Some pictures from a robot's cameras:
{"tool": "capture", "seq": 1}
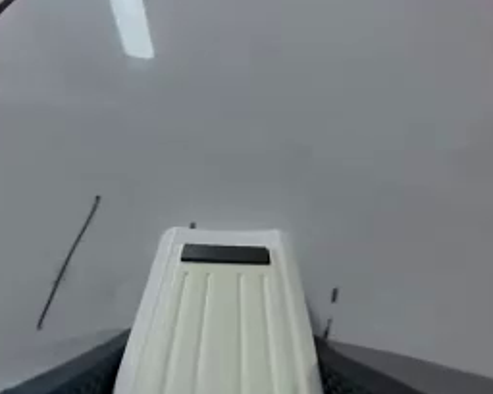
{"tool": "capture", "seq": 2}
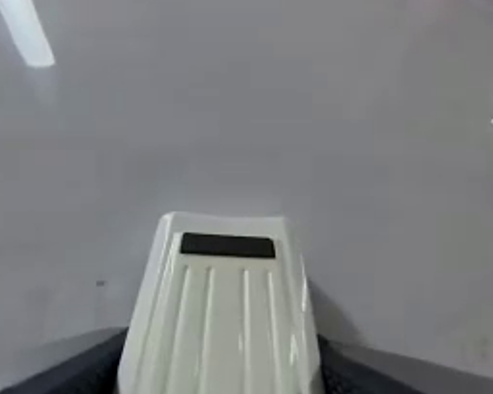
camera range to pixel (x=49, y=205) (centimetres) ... 12.3
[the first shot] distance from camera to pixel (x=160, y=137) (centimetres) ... 16.1
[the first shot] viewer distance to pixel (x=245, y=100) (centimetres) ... 17.0
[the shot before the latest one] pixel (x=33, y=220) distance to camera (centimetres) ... 14.2
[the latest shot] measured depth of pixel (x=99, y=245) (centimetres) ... 12.0
